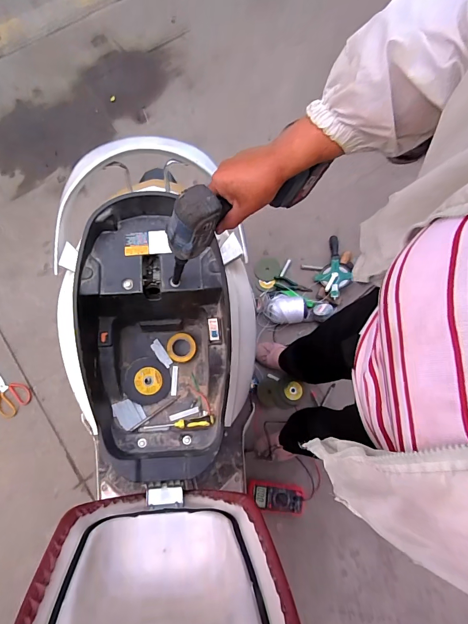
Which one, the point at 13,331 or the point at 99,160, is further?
the point at 13,331

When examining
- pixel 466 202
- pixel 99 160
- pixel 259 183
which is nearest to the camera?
pixel 466 202

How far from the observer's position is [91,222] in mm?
633

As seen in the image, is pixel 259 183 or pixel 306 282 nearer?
pixel 259 183

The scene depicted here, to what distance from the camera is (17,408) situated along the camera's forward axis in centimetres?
118.1

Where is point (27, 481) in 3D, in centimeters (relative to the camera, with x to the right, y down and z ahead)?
(-74.1, 60.6, 112.9)

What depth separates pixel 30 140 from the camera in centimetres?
146.6

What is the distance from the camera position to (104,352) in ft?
2.362

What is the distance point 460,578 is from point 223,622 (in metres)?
0.373

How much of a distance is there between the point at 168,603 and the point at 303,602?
785 millimetres

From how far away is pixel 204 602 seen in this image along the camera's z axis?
0.498m

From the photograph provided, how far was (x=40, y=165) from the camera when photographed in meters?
1.459

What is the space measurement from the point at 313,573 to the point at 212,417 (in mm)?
743

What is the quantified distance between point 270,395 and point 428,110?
40.34 inches

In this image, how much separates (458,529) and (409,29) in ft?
1.303

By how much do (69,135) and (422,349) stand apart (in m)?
1.757

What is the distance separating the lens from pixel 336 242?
1478mm

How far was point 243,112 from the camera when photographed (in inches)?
63.84

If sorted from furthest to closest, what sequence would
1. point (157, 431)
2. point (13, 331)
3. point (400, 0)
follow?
point (13, 331) > point (157, 431) > point (400, 0)

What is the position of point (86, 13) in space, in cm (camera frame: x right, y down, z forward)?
(-73.4, -145.3, 167.3)

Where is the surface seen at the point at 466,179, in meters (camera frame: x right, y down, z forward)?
(0.181, -0.104, 0.306)

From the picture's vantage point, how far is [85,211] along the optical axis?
0.654m
